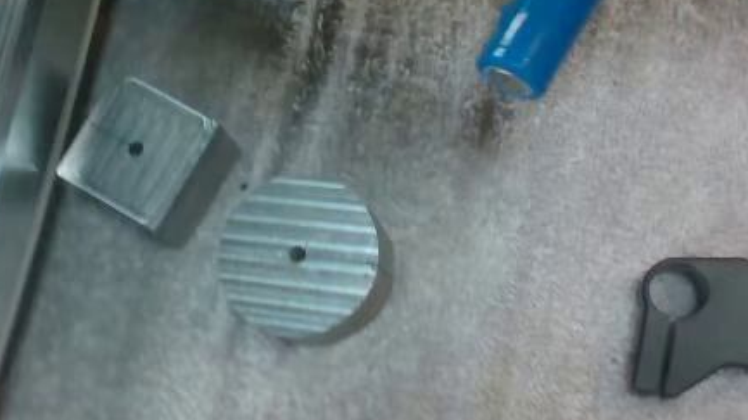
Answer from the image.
### Trimming a strip off just one side edge, which side, right or left, would you crop to cut out the blue cylinder near (548, 12) but keep the round ribbed metal disc near (306, 254)?
Right.

### Tearing strips off a print of this image starting at its bottom, which of the round ribbed metal disc near (306, 254) or the blue cylinder near (548, 12) is torn away first?
The round ribbed metal disc.

### Suppose I mirror this picture across its vertical axis. Would the blue cylinder near (548, 12) then appear on the left or right?
Left.

